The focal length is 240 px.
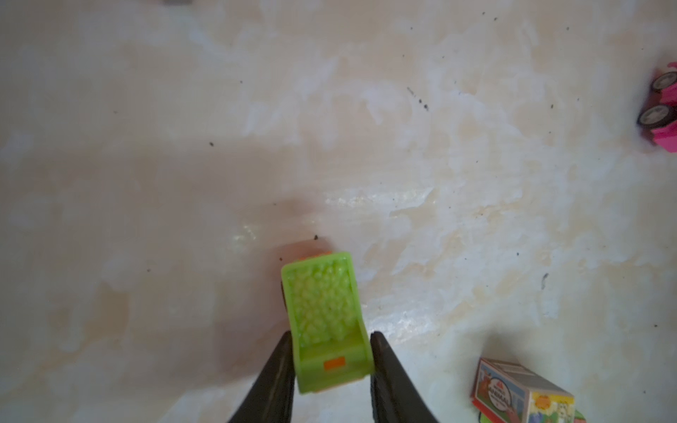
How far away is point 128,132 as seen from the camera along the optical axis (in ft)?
0.305

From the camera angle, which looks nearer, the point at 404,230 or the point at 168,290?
the point at 168,290

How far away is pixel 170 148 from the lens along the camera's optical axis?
0.096 m

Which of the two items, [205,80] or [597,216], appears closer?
[205,80]

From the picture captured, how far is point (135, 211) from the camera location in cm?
9.4

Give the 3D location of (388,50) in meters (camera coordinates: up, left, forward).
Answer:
(0.070, -0.026, 0.113)

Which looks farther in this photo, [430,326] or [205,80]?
[430,326]

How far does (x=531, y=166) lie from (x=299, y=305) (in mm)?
143

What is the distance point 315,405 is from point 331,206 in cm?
8.8

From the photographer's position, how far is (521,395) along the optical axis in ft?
0.351

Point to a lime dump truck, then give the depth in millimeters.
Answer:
(321, 293), 82 millimeters

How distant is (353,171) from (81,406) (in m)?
0.141

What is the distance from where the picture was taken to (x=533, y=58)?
130 millimetres

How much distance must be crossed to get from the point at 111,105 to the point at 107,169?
0.023 m

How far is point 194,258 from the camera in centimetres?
9.9

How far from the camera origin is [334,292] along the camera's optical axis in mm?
82

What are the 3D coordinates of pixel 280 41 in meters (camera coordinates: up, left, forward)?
(0.067, 0.023, 0.103)

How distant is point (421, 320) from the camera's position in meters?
0.121
